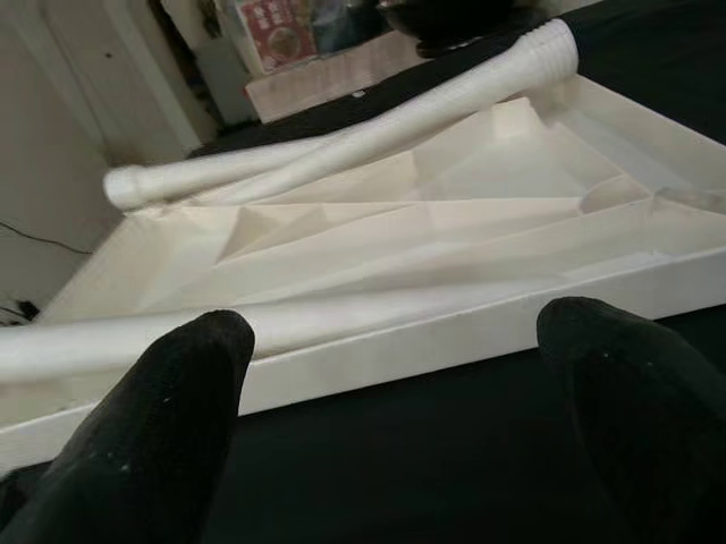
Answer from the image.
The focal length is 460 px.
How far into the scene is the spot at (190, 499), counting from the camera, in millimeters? around 66 mm
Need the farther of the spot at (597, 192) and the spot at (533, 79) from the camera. the spot at (533, 79)
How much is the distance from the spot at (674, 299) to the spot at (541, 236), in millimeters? around 57 mm
